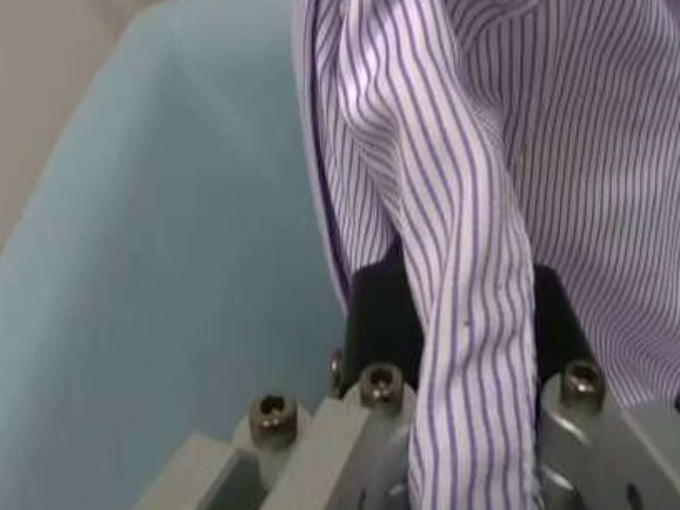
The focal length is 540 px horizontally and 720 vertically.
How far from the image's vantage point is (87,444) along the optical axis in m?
0.431

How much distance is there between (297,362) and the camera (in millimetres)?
648

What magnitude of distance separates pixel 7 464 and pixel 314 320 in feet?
1.185

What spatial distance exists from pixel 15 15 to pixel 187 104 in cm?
20.7

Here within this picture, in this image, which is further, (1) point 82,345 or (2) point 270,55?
(2) point 270,55

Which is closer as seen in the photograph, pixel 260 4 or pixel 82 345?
pixel 82 345

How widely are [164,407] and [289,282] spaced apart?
220 millimetres

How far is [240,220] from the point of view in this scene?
626mm

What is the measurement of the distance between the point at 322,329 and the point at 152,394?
10.38 inches

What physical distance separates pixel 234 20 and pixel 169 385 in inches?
12.23

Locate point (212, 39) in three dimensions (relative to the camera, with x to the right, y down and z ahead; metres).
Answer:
(-0.141, -0.181, 0.622)

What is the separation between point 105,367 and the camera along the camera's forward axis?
1.495 feet

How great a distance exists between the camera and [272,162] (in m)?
0.672

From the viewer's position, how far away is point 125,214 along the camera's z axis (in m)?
0.511

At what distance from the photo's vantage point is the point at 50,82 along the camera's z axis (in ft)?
2.112

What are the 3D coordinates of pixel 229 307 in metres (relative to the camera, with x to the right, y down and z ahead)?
(-0.115, 0.042, 0.581)

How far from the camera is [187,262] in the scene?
0.549 m

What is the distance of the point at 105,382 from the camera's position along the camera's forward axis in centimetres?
45.2

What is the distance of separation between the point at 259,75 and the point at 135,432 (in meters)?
0.319

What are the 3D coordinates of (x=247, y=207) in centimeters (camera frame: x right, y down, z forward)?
(-10.5, -4.1, 64.0)

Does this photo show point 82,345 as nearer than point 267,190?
Yes
